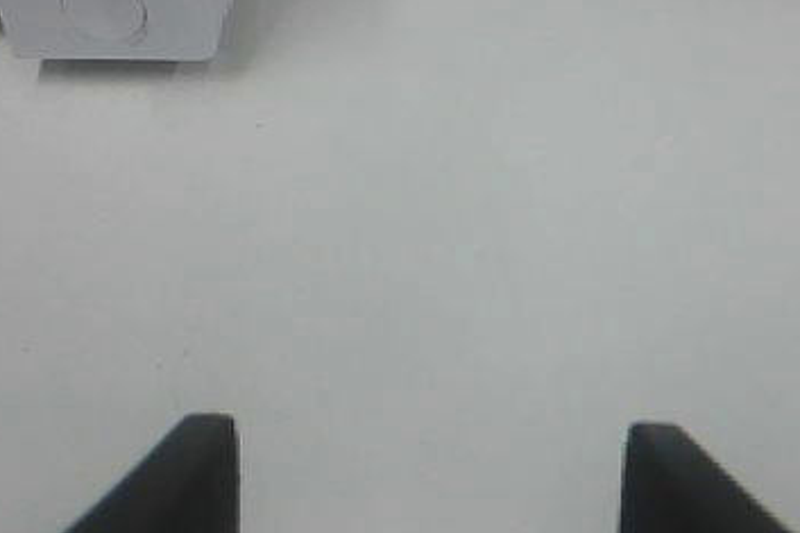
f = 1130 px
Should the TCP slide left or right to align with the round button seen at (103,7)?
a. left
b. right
a.
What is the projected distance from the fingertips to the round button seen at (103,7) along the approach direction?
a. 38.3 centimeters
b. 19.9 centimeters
a.
